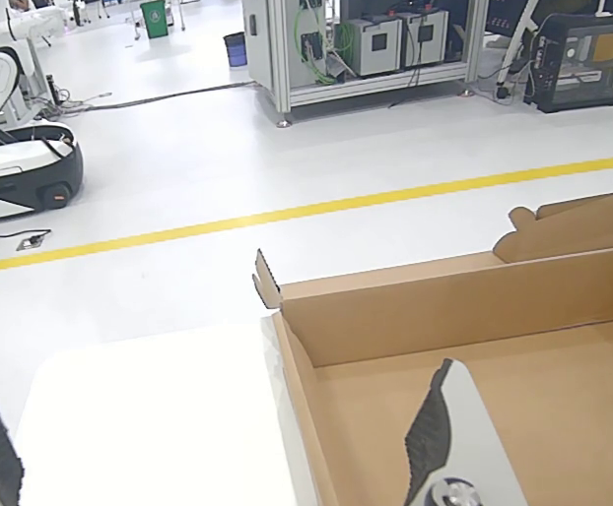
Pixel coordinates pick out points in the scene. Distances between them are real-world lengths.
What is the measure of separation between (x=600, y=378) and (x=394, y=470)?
18.5cm

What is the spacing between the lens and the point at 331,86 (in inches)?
120.68

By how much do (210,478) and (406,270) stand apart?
0.874 ft

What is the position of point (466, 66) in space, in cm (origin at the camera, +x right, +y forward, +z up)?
(92.4, 326.0, 109.0)

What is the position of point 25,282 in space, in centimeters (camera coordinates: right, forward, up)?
(-116.1, 179.1, -9.7)

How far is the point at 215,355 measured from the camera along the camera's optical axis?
0.432 metres

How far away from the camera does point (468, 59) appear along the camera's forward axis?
127.85 inches

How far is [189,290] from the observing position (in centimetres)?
170.4

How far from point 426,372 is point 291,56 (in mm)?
2868

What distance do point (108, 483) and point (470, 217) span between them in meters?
1.925

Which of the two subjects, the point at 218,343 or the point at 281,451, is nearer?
the point at 281,451

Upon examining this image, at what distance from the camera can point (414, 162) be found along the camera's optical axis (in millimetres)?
2496

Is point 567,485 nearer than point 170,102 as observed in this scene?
Yes

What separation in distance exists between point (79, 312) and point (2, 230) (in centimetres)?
98.7

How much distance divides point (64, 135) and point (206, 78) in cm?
190.6

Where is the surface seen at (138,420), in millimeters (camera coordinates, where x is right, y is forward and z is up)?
(-137, 362, -138)

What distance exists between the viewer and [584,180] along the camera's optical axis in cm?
226.7

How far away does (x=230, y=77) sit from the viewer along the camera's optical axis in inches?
159.36

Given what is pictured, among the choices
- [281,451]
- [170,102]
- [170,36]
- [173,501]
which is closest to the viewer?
[173,501]

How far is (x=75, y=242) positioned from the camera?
80.33 inches

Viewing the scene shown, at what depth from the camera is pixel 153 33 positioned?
5779 millimetres

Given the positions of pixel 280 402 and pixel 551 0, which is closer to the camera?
pixel 280 402

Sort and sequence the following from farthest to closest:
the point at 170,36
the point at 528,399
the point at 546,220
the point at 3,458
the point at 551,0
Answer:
the point at 170,36, the point at 551,0, the point at 546,220, the point at 528,399, the point at 3,458
